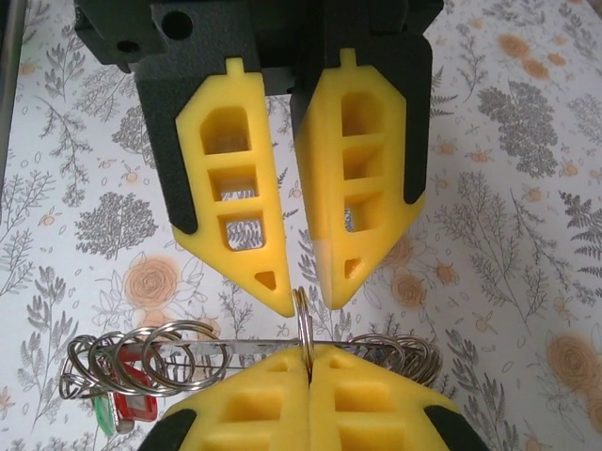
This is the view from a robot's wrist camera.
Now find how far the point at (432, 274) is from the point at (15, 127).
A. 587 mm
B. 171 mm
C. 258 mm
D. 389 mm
D

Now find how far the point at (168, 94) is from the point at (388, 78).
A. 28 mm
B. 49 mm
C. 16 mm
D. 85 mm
B

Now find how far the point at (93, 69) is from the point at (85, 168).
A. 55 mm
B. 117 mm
B

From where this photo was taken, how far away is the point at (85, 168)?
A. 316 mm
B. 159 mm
A

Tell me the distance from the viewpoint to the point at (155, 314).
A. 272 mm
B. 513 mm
A

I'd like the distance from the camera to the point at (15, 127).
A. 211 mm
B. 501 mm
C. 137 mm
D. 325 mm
D

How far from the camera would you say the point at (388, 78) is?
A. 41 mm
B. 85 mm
B

